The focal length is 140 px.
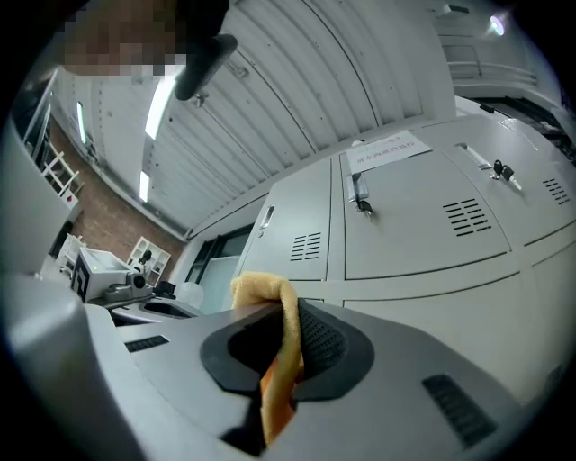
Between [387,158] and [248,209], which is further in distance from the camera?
[248,209]

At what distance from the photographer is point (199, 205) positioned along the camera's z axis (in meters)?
2.774

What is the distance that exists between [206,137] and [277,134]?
975 millimetres

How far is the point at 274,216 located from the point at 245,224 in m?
2.162

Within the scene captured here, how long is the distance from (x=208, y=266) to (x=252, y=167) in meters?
2.289

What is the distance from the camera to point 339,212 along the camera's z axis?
280 mm

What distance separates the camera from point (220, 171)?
6.165ft

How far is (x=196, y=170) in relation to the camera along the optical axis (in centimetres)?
192.2

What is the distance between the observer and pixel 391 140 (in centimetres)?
30.1

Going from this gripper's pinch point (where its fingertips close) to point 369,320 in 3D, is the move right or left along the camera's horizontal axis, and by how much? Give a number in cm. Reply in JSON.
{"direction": "right", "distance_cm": 5.2}

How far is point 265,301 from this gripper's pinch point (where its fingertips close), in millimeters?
14

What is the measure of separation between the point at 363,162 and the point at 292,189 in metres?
0.245

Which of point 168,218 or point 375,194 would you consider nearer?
point 375,194

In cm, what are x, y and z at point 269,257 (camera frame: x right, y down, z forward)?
(-5.1, 6.4, 33.2)

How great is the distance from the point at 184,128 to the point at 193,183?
108.4 centimetres

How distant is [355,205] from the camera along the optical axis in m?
0.266

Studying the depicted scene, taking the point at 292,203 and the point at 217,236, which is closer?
the point at 292,203

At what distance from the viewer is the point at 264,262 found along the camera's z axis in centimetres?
33.4

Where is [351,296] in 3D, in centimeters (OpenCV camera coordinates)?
(8.7, 9.3, 17.5)

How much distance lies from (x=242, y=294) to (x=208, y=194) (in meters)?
2.894

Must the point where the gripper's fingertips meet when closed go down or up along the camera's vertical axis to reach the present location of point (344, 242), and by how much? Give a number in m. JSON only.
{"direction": "up", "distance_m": 0.033}

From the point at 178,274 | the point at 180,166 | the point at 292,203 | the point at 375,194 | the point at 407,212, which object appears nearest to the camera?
the point at 407,212

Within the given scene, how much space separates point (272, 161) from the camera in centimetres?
163.0

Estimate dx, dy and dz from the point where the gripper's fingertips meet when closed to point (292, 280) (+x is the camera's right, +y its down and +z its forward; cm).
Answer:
(1.2, 4.1, 14.5)

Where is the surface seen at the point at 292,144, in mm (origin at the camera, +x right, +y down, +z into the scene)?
(20, -986, 1400)

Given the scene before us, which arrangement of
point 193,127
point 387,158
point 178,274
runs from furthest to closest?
point 178,274
point 193,127
point 387,158

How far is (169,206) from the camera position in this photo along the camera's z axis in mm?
3068
